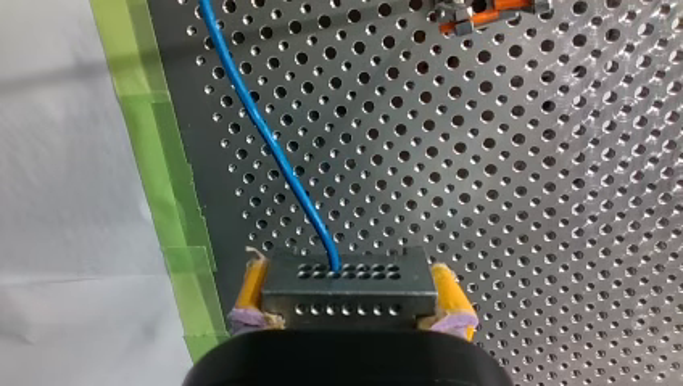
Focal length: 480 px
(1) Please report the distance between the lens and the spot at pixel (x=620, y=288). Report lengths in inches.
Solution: 15.1 in
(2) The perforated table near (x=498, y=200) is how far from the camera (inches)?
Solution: 14.3 in
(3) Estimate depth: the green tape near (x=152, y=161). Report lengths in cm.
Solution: 37.5 cm
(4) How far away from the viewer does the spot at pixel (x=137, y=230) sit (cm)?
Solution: 40.5 cm
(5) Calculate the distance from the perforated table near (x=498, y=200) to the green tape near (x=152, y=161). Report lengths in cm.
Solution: 26.5 cm
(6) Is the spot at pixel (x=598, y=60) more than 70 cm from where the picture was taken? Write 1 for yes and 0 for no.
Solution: 0
